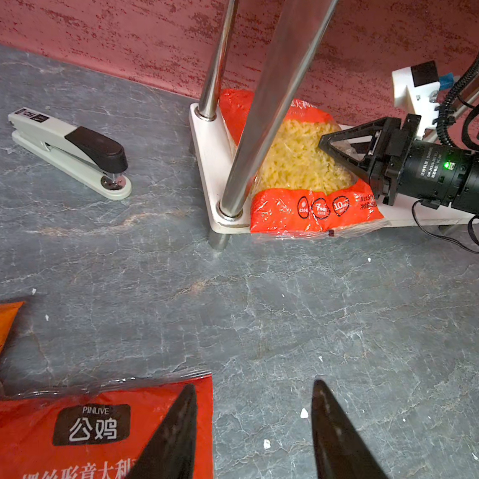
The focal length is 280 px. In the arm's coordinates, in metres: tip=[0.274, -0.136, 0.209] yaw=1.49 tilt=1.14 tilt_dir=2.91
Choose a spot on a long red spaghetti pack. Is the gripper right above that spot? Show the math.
Long red spaghetti pack: at (311, 198)
Spot straight below the gripper: (178, 440)
Offset right in the picture ≈ 0.098 m
Offset up in the picture ≈ 0.198 m
Picture right, in the arm's axes = (cos(yaw), sin(yaw)) = (cos(1.49), sin(1.49)) = (0.081, 0.997)
Picture up, in the arm's axes = (-sin(yaw), cos(yaw)) = (-0.997, 0.081)
Move = offset right · picture right + offset up · picture up = 0.098 · (0.081, 0.997) + 0.198 · (-0.997, 0.081) = (-0.189, 0.114) m
Target = tip + move = (0.274, -0.136) + (-0.189, 0.114) = (0.085, -0.022) m
Length of the move = √((-0.189)² + 0.114²) = 0.221 m
Lined up (within 0.02 m)? 0.221 ≥ 0.02, so no
